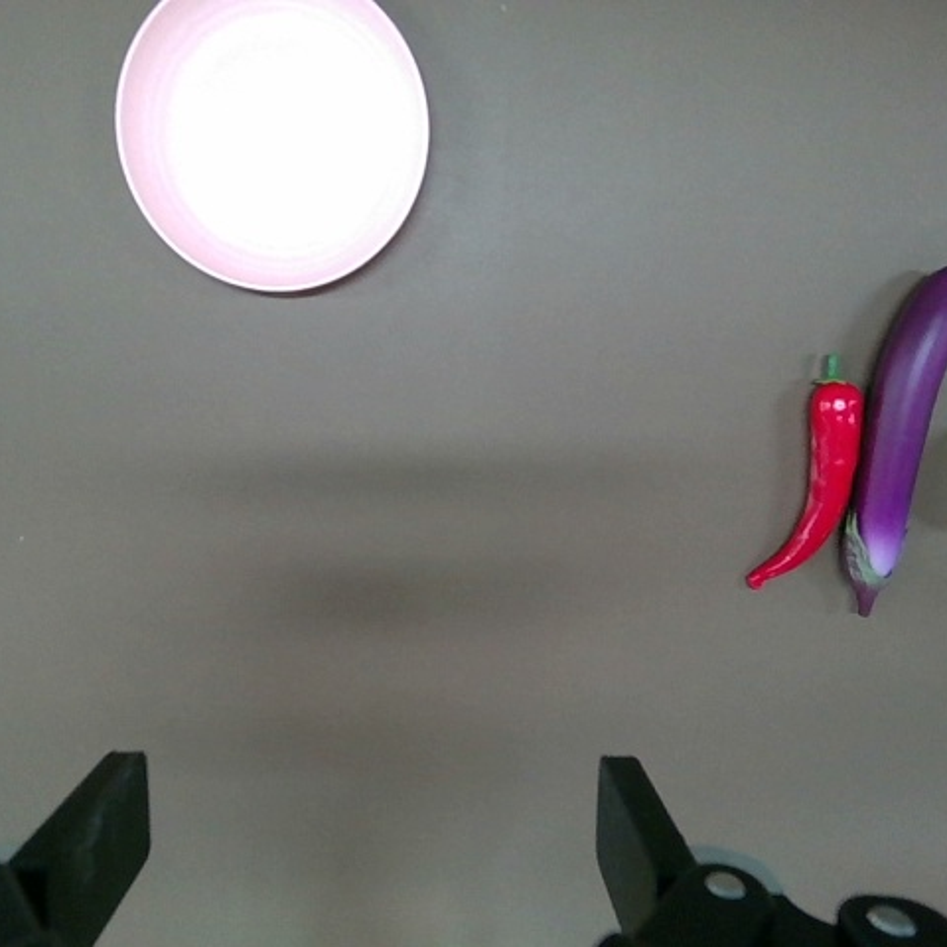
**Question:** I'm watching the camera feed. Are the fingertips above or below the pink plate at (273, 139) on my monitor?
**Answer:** below

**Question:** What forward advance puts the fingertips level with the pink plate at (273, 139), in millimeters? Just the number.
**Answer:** 357

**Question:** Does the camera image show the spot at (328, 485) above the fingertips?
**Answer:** yes

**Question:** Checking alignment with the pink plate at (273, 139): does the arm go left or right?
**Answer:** left

